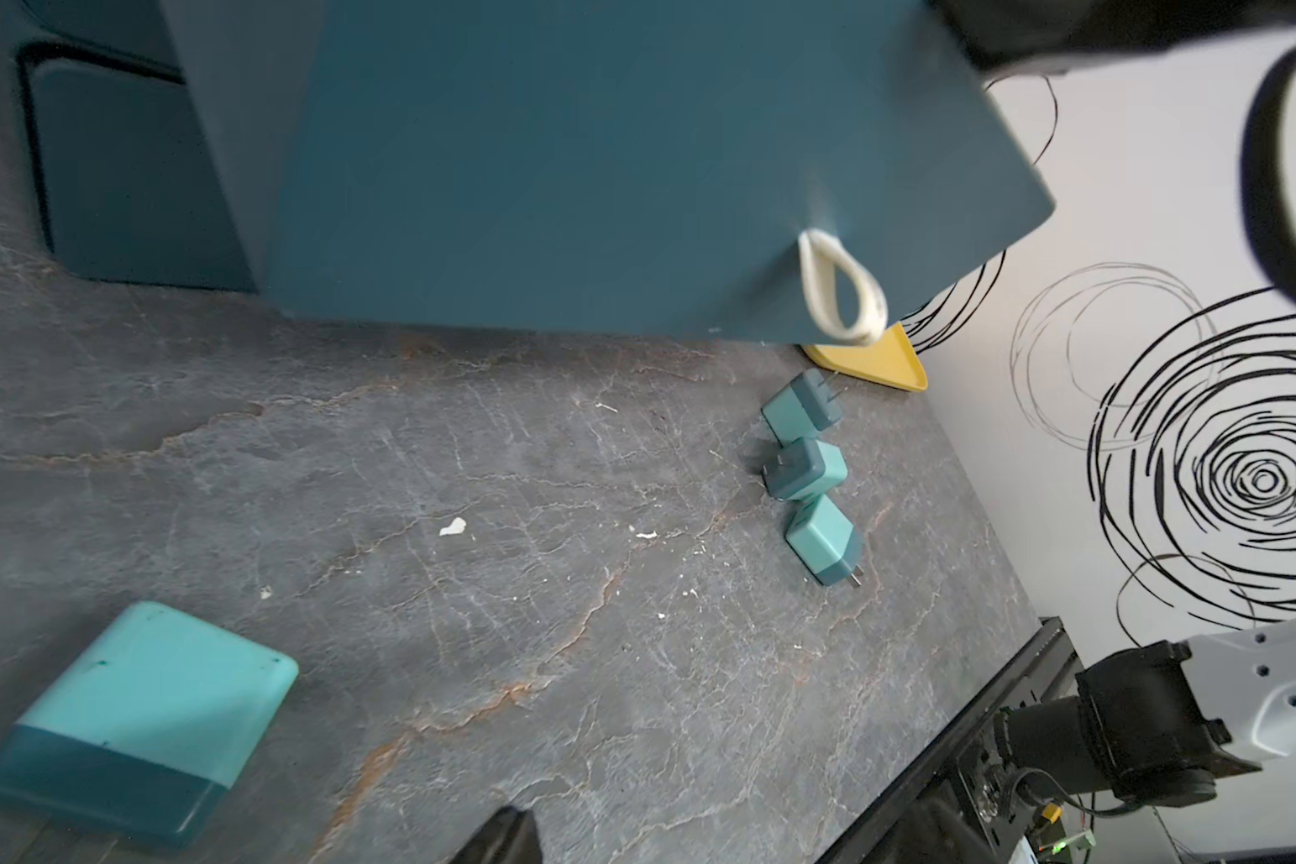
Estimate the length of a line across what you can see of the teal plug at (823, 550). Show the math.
Real span ≈ 4.3 cm
Endpoints: (806, 564), (854, 526)
Span in pixels = √((854 − 806)² + (564 − 526)²) = 61 px
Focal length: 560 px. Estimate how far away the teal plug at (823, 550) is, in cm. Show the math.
Distance from the camera = focal length × real span / span in pixels = 560 × 4.3 / 61 = 39.5 cm
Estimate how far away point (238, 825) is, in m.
0.153
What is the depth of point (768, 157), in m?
0.089
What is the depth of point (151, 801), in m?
0.126
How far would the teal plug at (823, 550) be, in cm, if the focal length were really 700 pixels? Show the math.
Distance from the camera = focal length × real span / span in pixels = 700 × 4.3 / 61 = 49.3 cm
